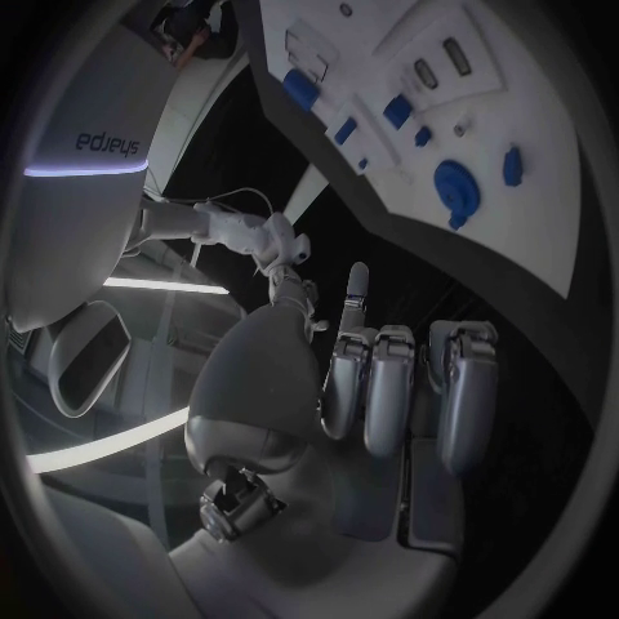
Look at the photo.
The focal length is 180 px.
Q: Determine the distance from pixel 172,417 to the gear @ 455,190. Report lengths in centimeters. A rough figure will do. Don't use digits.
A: one hundred fifty-six centimetres
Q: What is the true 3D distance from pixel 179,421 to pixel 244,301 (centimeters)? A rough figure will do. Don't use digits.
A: ninety-seven centimetres
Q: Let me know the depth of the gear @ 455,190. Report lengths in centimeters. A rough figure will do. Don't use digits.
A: fourteen centimetres
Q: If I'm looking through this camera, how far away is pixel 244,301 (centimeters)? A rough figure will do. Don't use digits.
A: one hundred fifty-four centimetres
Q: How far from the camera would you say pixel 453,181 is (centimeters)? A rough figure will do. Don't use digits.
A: fourteen centimetres
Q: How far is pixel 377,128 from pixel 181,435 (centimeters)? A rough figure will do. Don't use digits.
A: two hundred twenty-three centimetres
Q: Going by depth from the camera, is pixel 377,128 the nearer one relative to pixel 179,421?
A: yes
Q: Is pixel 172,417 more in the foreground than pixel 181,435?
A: yes
